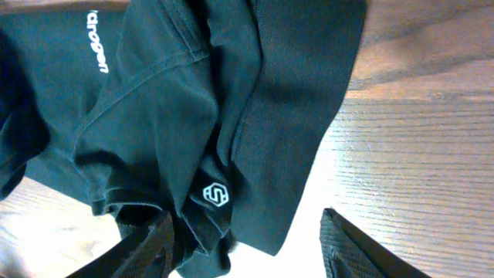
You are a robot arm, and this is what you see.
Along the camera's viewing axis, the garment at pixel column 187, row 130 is 18.3 cm out.
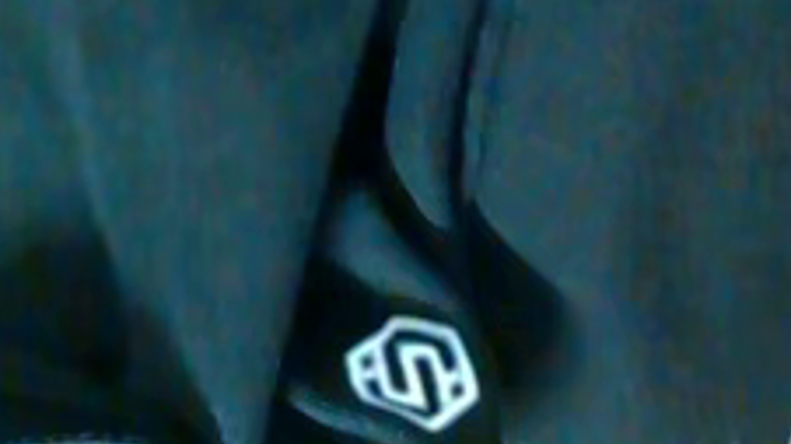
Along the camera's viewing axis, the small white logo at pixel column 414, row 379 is 18.3 cm out.
